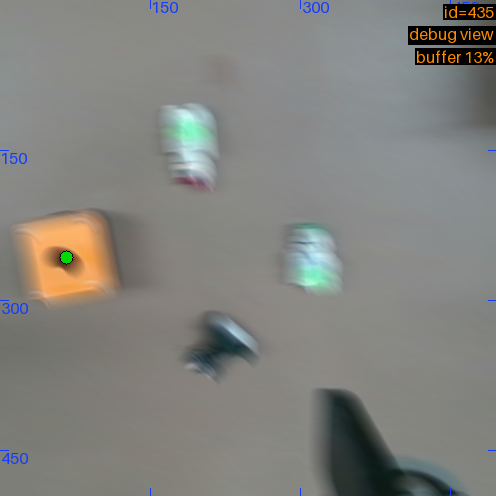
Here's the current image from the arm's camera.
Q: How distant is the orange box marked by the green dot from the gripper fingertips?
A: The orange box marked by the green dot sits 432 mm from the gripper's fingertips.
